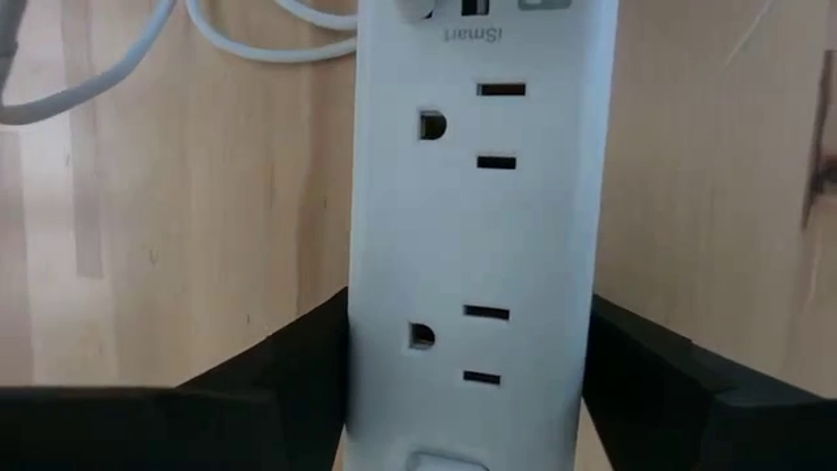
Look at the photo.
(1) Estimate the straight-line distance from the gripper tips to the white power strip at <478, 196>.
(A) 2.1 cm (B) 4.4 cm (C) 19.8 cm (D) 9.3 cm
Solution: B
